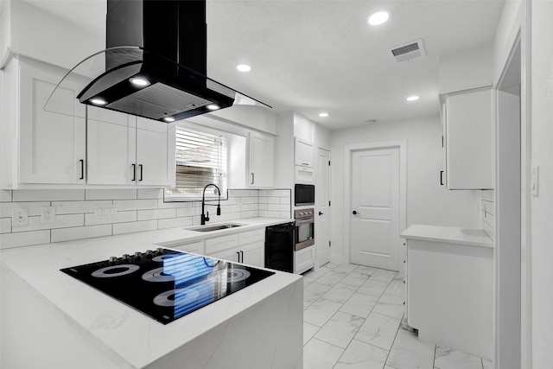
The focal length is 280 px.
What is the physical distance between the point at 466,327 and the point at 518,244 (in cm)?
88

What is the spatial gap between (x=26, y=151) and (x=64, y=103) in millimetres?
390

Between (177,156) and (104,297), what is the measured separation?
7.33 ft

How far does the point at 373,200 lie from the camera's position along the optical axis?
4.81 meters

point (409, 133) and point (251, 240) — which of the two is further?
point (409, 133)

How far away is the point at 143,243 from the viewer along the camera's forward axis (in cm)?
215

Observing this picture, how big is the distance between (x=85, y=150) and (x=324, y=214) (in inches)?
149

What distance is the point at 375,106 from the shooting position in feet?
12.5

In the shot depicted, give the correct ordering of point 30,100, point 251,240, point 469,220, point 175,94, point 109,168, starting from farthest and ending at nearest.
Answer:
point 469,220 → point 251,240 → point 109,168 → point 30,100 → point 175,94

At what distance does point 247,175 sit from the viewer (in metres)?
3.70

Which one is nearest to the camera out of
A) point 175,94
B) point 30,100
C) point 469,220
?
point 175,94

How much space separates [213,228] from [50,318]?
2.26m

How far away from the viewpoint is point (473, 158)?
2.27 m

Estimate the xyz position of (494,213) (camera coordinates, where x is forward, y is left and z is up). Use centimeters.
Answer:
(203, -160, -21)

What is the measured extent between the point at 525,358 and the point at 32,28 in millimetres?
3155

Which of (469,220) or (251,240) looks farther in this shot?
(469,220)

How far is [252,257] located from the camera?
3.21m

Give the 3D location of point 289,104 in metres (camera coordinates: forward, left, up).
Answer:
(3.73, -0.17, 1.09)

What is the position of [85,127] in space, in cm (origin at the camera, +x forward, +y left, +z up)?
(202, 139, 42)

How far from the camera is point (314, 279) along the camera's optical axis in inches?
161

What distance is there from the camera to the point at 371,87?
10.3 ft

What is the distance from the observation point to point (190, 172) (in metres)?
3.28

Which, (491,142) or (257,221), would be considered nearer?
(491,142)
